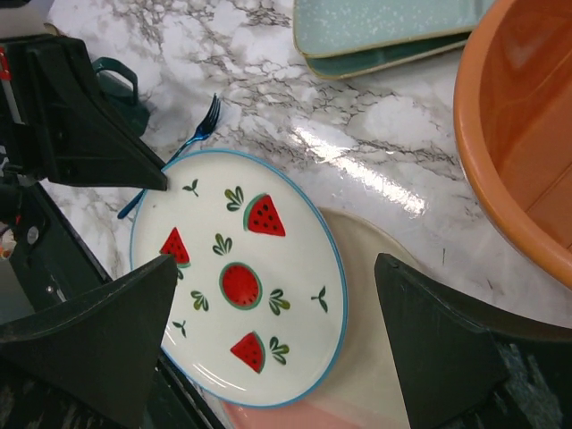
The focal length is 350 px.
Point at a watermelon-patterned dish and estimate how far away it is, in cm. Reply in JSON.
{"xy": [255, 331], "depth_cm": 27.9}
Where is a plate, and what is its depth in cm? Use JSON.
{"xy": [331, 27], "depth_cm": 32.2}
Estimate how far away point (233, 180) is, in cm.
26.4
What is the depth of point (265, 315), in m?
0.273
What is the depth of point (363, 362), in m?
0.239
